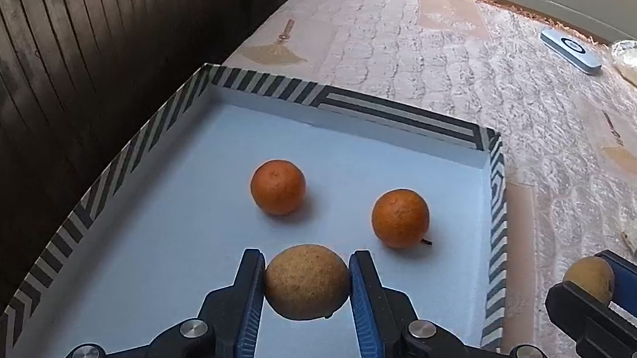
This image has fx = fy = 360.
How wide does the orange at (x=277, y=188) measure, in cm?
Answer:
roughly 3.1cm
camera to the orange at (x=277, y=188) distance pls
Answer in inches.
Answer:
7.8in.
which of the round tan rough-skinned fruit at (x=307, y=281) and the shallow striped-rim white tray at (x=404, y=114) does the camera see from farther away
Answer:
I'd go with the shallow striped-rim white tray.
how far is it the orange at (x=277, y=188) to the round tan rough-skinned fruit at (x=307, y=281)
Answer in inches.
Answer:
approx 3.8in
